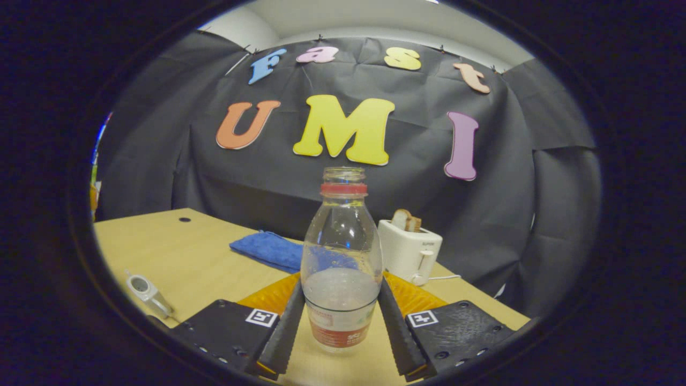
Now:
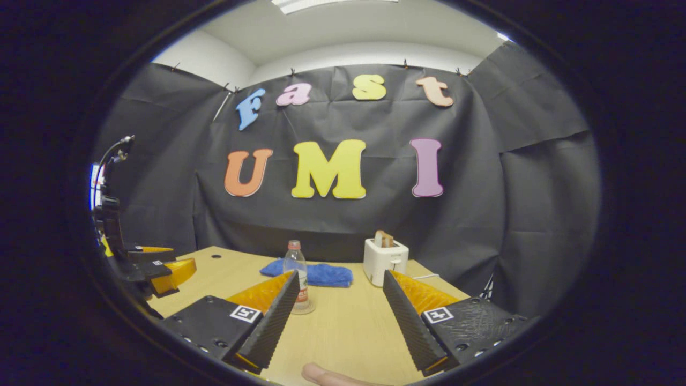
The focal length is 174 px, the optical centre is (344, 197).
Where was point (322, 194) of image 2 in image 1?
[333, 154]
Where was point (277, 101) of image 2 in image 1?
[298, 58]
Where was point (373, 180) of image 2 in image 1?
[399, 147]
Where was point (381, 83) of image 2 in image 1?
[416, 58]
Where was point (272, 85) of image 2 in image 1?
[295, 47]
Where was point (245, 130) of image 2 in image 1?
[255, 83]
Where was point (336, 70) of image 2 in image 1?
[368, 40]
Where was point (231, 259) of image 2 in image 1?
[201, 224]
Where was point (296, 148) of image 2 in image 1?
[309, 100]
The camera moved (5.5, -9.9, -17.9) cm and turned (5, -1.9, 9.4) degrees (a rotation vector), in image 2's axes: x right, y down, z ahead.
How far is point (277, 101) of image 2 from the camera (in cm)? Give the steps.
Same point in image 1: (298, 58)
Lens distortion: too large to triangulate
Estimated depth: about 99.5 cm
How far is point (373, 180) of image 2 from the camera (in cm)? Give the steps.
Same point in image 1: (399, 147)
Lens distortion: too large to triangulate
Estimated depth: about 76.5 cm
